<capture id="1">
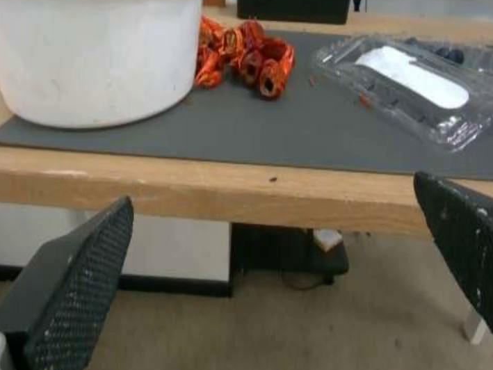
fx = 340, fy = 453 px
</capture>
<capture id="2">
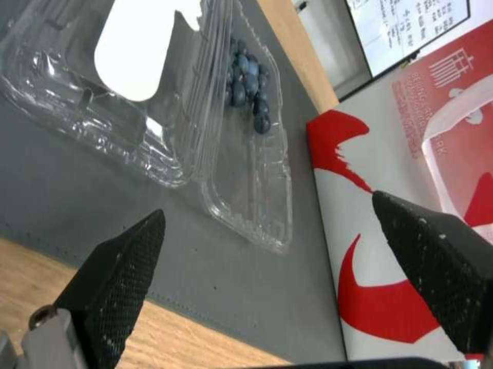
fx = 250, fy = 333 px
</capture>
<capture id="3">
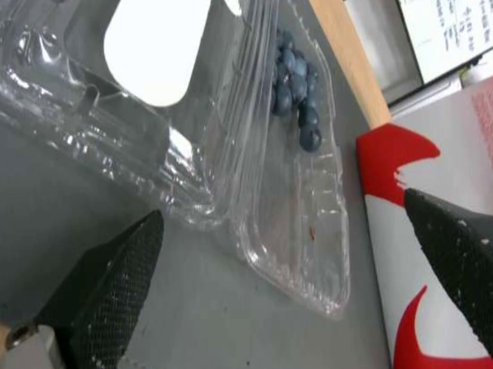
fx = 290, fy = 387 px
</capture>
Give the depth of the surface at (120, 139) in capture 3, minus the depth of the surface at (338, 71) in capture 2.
-304.0 centimetres.
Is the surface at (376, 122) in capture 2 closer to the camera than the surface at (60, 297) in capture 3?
Nope.
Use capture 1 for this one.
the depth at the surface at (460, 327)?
117.3 centimetres.
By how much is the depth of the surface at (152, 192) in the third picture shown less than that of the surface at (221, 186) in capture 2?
8.2 centimetres.
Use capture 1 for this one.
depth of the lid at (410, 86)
33.6 centimetres.
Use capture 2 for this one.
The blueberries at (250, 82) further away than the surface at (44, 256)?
Yep.
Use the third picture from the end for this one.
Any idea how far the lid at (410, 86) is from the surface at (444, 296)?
115.1 centimetres.
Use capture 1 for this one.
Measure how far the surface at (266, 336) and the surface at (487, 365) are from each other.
69.8 centimetres.
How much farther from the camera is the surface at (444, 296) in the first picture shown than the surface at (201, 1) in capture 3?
111.9 centimetres.
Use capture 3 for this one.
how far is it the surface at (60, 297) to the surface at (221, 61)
15.0 centimetres.
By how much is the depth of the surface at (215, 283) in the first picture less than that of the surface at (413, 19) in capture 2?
130.4 centimetres.
